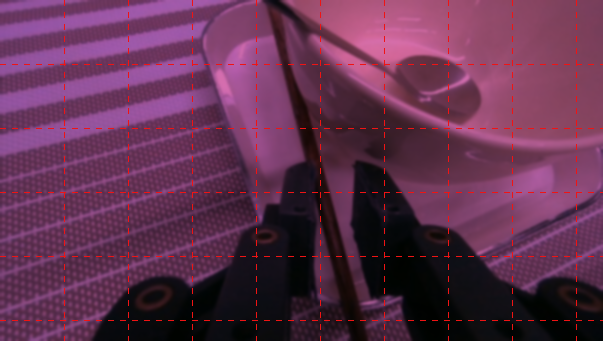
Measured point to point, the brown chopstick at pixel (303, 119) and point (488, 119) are 85 millimetres apart.
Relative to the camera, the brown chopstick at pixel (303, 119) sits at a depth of 137 millimetres.
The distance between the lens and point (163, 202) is 125 millimetres.
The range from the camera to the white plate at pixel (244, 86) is 154 millimetres.
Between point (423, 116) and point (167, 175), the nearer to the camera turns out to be point (423, 116).
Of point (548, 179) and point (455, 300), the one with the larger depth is point (548, 179).
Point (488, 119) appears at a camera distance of 140 millimetres.
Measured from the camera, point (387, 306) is 107 millimetres away.
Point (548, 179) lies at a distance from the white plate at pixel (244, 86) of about 152 millimetres.
